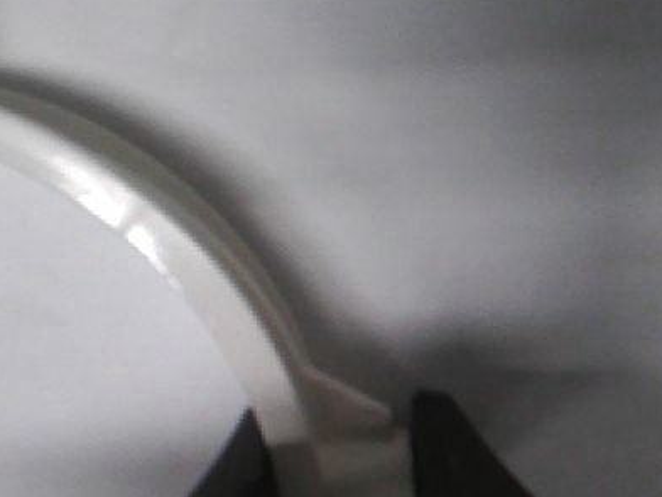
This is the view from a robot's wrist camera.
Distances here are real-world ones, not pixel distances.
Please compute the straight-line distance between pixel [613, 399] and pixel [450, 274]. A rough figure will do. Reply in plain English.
About 0.03 m.
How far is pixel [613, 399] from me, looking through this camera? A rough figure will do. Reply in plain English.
About 0.12 m from the camera.
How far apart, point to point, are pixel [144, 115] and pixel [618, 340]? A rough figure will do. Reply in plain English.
It comes to 0.08 m.
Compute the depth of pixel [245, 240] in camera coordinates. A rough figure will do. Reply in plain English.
Estimated at 0.12 m.
